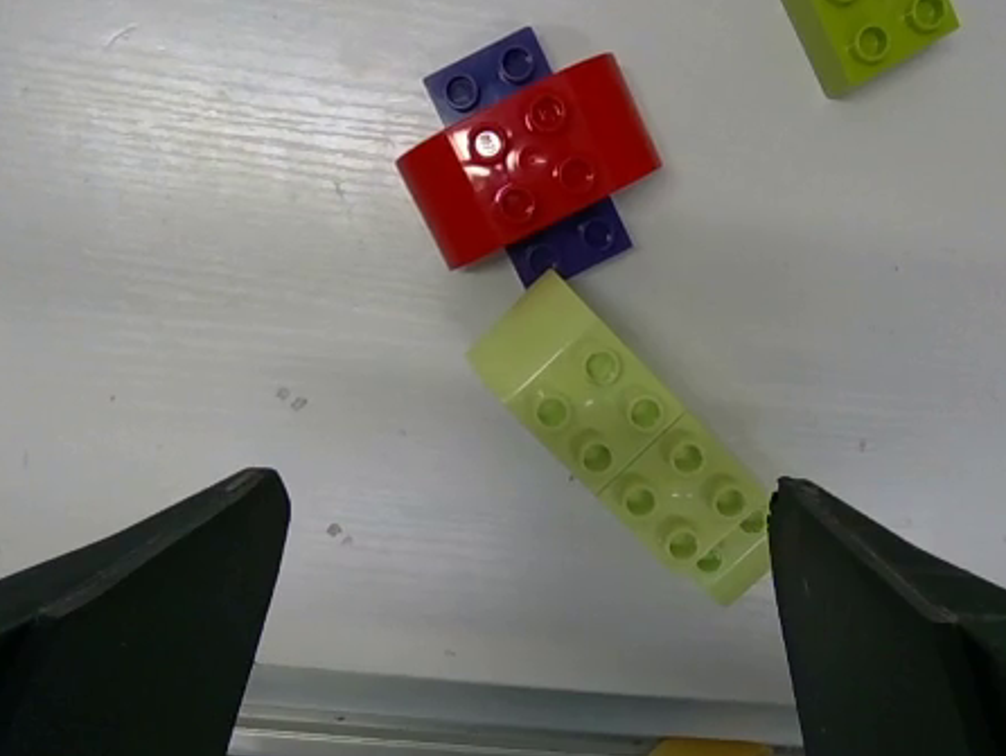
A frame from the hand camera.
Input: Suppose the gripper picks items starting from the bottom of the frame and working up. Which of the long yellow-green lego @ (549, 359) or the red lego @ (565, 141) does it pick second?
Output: The red lego.
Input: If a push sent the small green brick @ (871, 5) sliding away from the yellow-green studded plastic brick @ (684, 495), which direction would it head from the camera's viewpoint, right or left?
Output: Right.
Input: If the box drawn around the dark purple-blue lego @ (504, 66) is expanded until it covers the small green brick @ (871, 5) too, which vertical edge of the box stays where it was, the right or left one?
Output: Left.
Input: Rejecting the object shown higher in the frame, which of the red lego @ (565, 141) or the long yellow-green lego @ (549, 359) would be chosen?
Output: The long yellow-green lego.
